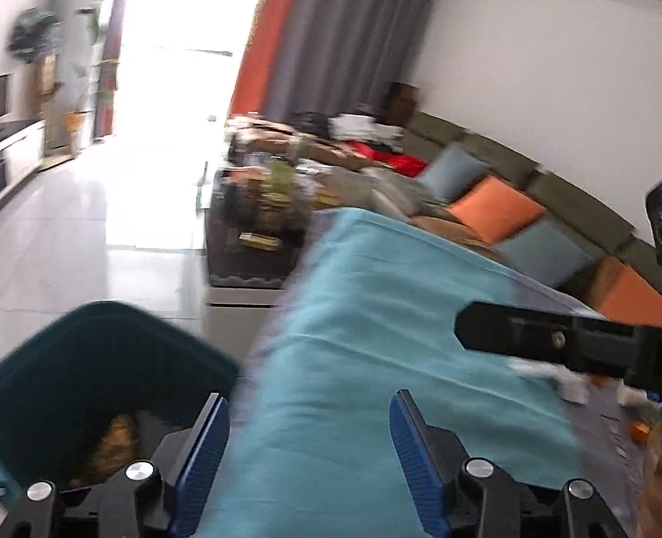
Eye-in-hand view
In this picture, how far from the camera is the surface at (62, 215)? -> Around 1.56 m.
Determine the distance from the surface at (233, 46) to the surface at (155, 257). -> Around 2.55 m.
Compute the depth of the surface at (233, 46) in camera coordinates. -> Around 2.92 m.
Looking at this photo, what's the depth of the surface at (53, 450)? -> Around 0.21 m.
